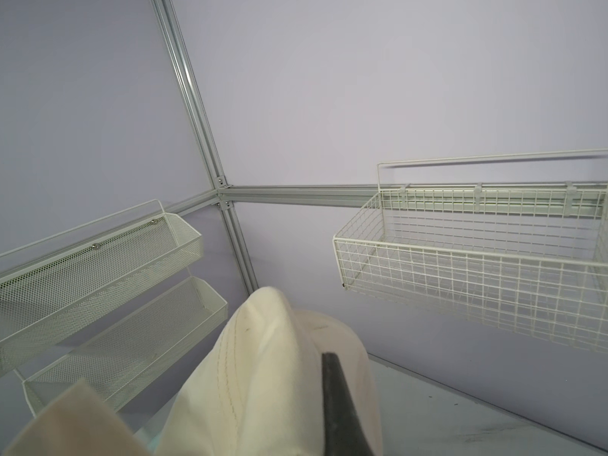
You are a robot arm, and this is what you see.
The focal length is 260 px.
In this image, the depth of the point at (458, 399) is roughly 48.4 cm.
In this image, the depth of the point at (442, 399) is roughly 49.1 cm.
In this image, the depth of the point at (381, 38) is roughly 34.4 cm.
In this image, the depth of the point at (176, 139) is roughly 64.8 cm.
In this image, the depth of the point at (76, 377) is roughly 52.0 cm.
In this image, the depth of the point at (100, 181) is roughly 54.6 cm.
